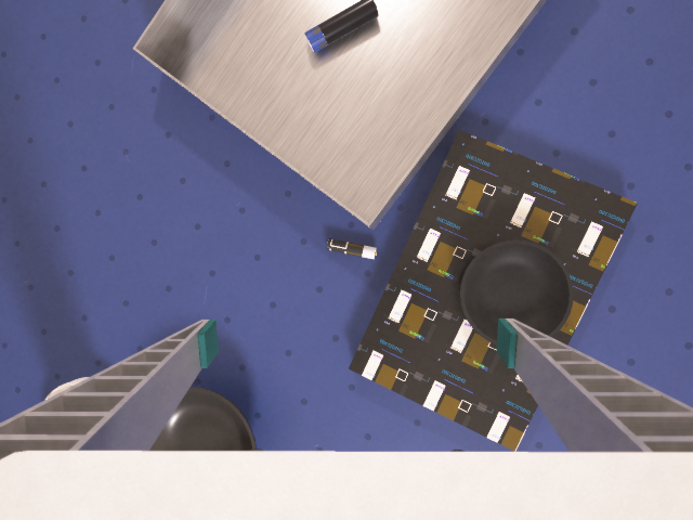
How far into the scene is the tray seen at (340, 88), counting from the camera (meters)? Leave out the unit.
0.40
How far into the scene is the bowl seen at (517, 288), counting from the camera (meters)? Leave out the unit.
0.36
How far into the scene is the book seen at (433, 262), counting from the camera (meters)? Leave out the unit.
0.37
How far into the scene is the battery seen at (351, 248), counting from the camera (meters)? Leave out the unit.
0.39
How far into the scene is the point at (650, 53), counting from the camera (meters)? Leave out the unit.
0.37
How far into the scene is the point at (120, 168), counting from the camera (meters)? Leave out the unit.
0.43
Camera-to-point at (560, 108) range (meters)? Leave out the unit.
0.38
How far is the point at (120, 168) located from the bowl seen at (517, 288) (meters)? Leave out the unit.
0.38
